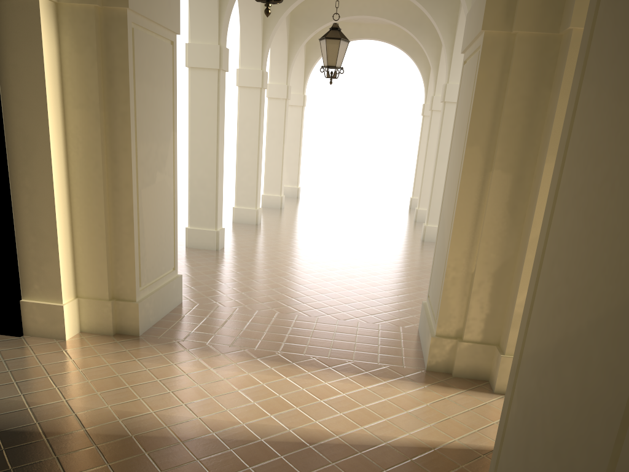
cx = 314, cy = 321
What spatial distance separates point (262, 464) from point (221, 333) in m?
2.94

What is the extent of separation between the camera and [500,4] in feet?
16.7

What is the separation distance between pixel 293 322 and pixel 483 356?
8.74 ft

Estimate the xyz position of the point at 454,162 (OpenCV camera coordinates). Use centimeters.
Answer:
(163, -186, 629)

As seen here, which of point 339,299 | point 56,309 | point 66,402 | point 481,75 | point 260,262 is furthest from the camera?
point 260,262

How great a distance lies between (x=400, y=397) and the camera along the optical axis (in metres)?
5.58

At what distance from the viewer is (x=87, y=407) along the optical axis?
16.1 ft

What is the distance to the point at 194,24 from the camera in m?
10.2

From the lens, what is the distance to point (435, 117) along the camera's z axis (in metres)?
17.3

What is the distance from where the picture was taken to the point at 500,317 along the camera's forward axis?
5.95m

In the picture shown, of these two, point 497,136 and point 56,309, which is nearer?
point 497,136

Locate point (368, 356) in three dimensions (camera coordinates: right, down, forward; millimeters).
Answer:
(666, 420, 6594)

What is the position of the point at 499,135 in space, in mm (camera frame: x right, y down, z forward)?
(1854, -1864, 5384)

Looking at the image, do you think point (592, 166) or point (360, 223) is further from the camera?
point (360, 223)

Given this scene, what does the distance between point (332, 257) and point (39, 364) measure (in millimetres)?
7213

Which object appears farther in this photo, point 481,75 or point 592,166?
point 481,75

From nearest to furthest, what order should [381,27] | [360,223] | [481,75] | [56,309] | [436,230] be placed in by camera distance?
[481,75] < [56,309] < [436,230] < [360,223] < [381,27]

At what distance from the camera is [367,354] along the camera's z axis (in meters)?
6.65

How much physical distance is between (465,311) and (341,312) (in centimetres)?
244

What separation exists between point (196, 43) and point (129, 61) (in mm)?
5317

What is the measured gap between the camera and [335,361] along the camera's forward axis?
637cm

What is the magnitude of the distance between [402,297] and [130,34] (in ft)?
18.3

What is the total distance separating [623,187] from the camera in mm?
1865
